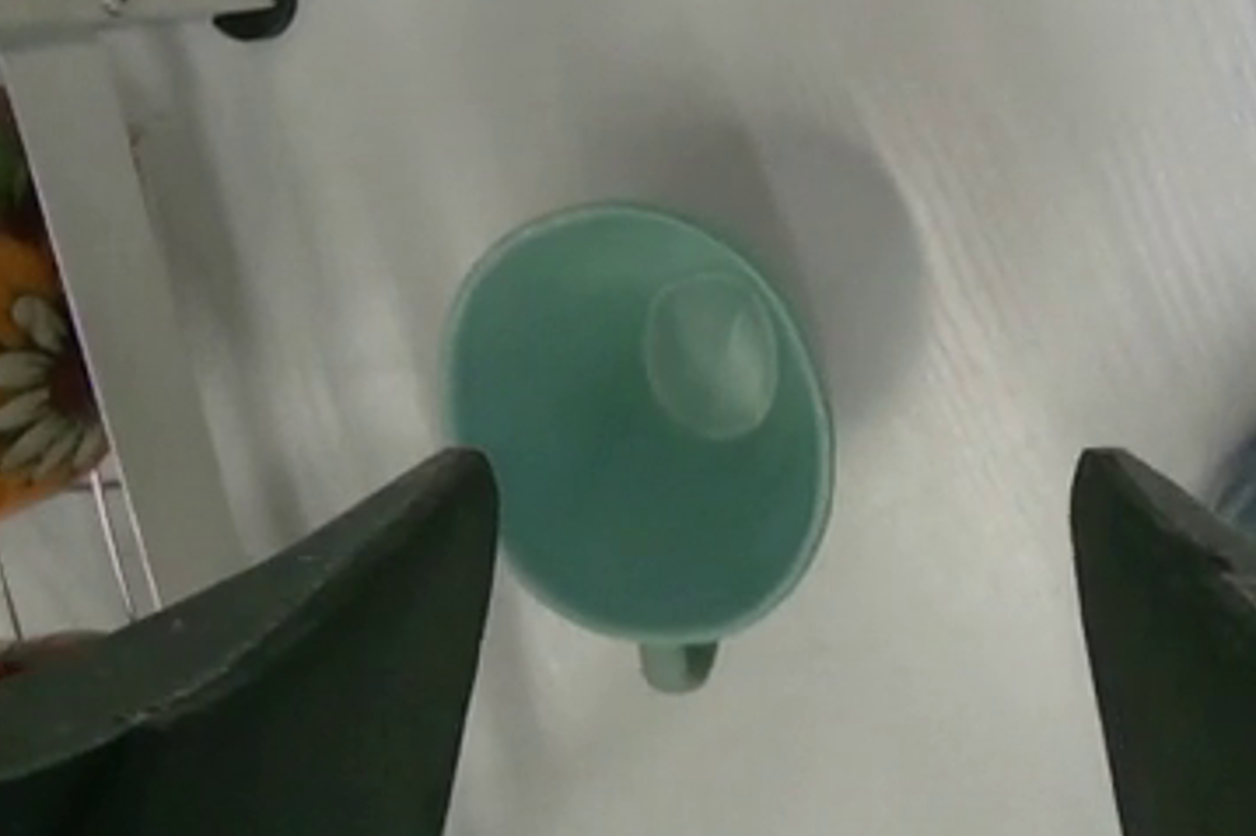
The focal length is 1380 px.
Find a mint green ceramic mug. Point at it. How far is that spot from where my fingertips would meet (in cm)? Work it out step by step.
Where the fingertips would meet: at (780, 474), depth ≈ 14.9 cm
Mint green ceramic mug: at (631, 379), depth ≈ 33.5 cm
Forward = object depth − fingertip depth = 33.5 − 14.9 = 18.6 cm
Right of the fingertips ≈ -4.1 cm
Down from the fingertips ≈ 0.2 cm
Straight-line distance = √(forward² + right² + down²) = √(18.6² + (-4.1)² + 0.2²) = 19.0 cm
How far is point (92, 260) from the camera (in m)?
0.29
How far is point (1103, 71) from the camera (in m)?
0.30
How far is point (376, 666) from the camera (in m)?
0.10
